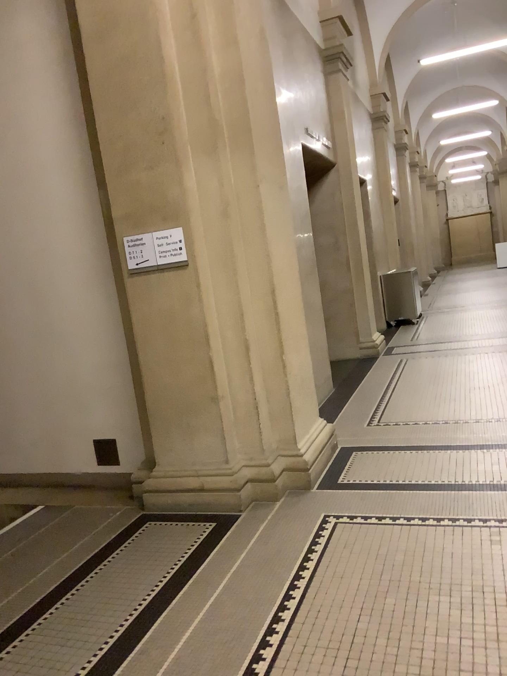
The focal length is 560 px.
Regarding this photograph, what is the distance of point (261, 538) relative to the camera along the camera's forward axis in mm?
3105

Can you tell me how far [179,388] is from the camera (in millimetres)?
3635

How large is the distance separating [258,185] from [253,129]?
0.38m

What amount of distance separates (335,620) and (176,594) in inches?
31.3

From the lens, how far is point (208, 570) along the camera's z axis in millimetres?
2863

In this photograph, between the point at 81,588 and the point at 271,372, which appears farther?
the point at 271,372

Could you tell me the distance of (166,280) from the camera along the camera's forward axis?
354 cm

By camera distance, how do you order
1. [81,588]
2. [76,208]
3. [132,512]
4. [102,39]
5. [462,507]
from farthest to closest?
[76,208] > [132,512] > [102,39] > [462,507] > [81,588]

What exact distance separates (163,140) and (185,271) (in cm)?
81

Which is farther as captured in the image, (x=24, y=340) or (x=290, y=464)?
(x=24, y=340)

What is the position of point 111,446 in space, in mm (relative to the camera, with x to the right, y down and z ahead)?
(-1089, 836, 4273)

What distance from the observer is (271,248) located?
3.70m

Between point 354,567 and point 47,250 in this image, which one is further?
point 47,250

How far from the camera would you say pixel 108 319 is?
4.10 metres

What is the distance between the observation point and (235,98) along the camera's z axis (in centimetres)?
362

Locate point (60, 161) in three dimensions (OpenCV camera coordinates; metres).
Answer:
(-1.38, -1.25, 4.02)

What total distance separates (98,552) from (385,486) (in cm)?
179

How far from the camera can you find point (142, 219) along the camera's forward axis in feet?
11.5

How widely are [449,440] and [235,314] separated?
74.4 inches

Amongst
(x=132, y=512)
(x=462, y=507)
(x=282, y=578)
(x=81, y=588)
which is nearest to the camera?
(x=282, y=578)

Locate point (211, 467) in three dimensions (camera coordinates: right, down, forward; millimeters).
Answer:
(-282, 856, 3668)

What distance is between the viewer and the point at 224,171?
11.7 ft

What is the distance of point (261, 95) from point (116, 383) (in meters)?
2.29
